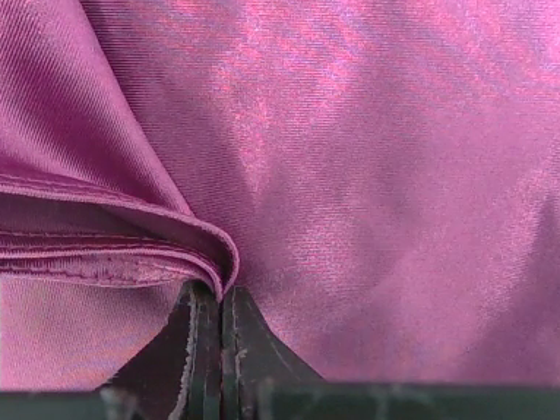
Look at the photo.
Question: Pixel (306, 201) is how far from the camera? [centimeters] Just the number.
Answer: 14.8

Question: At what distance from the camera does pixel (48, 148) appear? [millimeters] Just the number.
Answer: 138

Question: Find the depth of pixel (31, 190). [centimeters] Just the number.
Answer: 13.4

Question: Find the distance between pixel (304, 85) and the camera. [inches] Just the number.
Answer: 5.5

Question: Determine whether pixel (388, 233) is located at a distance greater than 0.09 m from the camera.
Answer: Yes

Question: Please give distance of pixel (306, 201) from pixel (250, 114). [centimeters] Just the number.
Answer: 2.6

